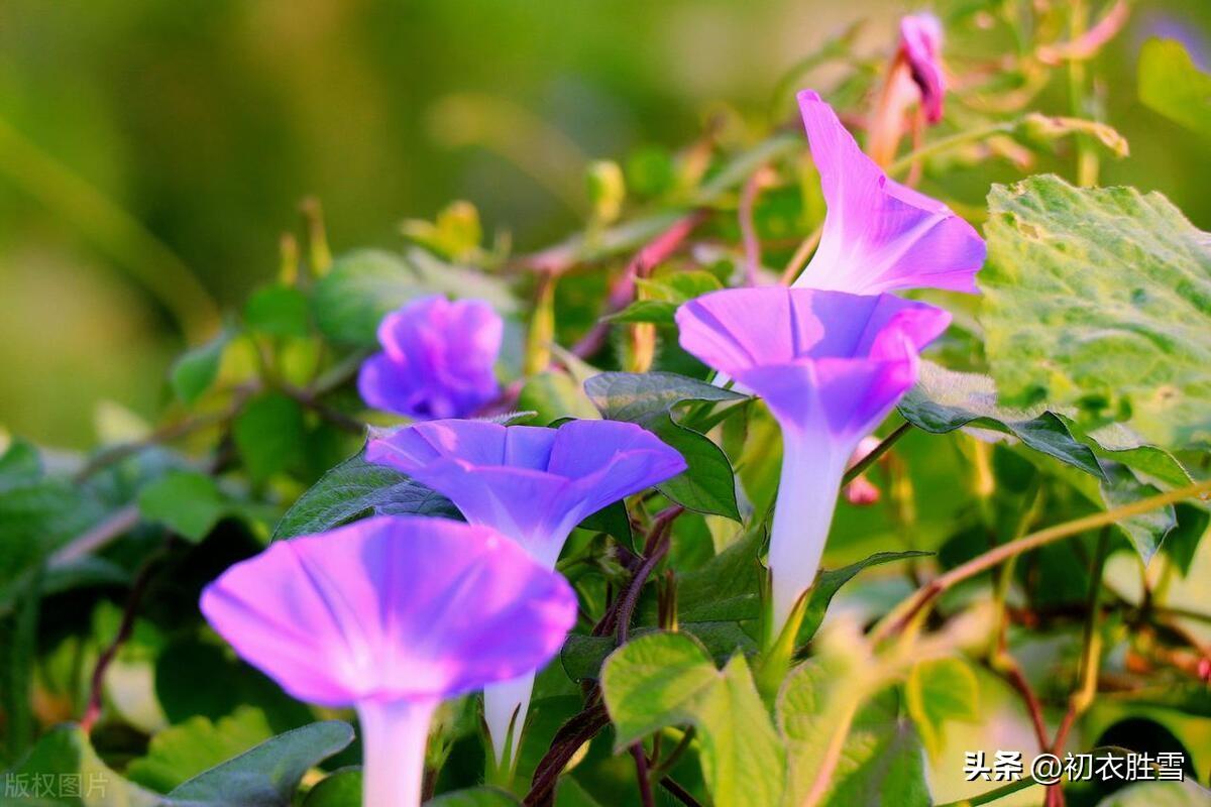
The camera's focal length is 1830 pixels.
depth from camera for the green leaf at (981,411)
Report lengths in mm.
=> Roughly 353mm.
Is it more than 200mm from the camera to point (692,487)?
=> Yes.
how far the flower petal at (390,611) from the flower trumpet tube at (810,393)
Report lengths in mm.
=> Roughly 81mm.
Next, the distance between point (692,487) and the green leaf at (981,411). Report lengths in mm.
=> Roughly 58mm.
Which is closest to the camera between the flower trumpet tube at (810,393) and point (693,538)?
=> The flower trumpet tube at (810,393).
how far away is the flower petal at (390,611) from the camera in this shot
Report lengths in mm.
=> Roughly 294mm.
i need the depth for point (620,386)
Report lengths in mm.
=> Roughly 364mm.
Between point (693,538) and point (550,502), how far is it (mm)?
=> Roughly 93mm.
